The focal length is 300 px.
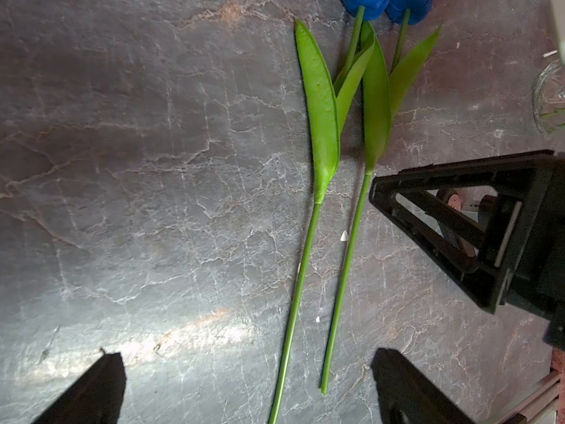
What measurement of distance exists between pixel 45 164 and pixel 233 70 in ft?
0.356

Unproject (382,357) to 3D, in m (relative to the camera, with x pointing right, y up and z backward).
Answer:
(0.030, -0.041, -0.098)

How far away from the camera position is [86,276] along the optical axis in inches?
5.36

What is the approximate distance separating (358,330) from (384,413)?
0.178m

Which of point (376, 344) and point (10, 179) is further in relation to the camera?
point (376, 344)

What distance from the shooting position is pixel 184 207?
163mm

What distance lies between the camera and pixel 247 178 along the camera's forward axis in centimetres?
18.7

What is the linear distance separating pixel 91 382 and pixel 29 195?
88mm

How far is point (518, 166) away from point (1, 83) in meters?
0.216

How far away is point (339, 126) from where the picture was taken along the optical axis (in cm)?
21.3

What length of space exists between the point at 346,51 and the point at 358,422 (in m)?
0.290

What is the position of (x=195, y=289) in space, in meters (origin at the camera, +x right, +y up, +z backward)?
(-0.051, -0.042, -0.172)

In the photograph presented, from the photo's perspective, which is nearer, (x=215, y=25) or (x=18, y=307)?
(x=18, y=307)

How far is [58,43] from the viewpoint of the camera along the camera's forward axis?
11.9 cm

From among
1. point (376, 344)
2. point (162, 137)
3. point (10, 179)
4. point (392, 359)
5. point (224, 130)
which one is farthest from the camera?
point (376, 344)

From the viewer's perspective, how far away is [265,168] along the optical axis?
0.638 ft

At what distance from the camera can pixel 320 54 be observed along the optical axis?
200 millimetres

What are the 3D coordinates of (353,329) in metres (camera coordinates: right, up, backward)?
(0.057, -0.091, -0.265)

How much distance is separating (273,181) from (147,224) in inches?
3.31

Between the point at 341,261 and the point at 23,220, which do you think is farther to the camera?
the point at 341,261

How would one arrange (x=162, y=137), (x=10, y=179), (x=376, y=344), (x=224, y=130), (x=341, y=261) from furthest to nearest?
1. (x=376, y=344)
2. (x=341, y=261)
3. (x=224, y=130)
4. (x=162, y=137)
5. (x=10, y=179)

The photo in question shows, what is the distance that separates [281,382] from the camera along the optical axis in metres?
0.217

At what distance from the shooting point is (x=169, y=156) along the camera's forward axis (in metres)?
0.155
